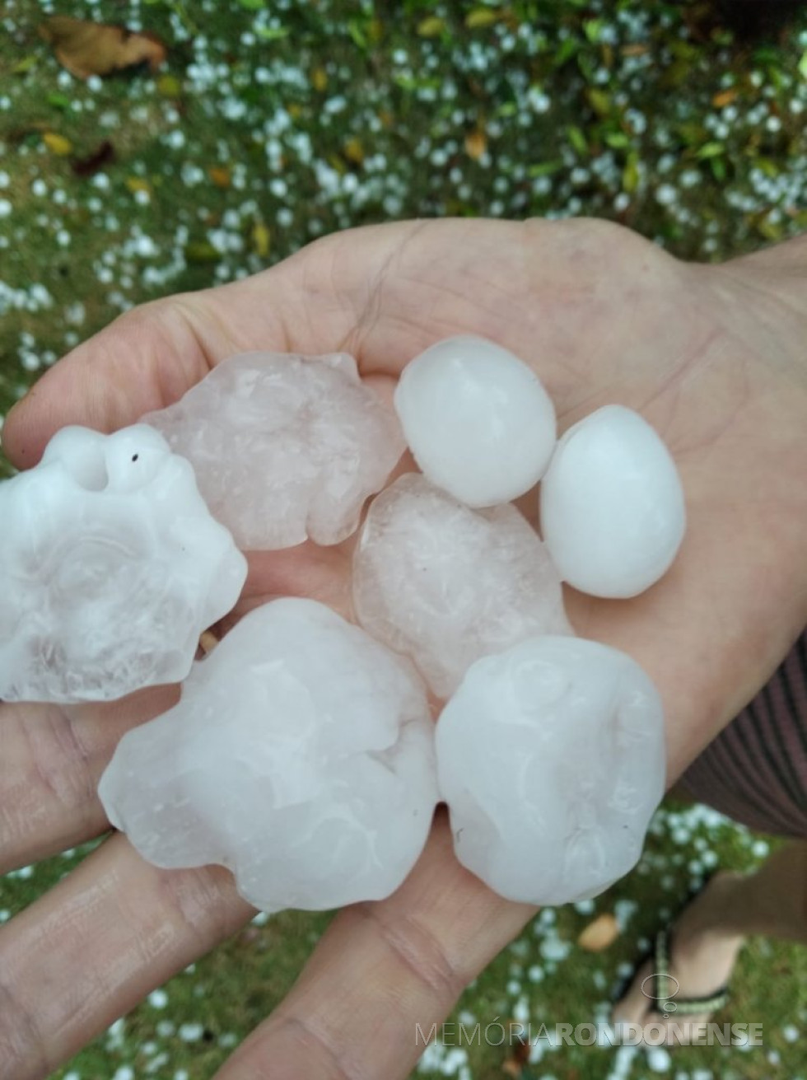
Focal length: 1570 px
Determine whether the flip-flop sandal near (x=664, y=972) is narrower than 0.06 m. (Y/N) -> N.
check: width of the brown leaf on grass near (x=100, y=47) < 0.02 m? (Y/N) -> N.
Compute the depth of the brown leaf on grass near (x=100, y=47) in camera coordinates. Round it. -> 1.5 m.
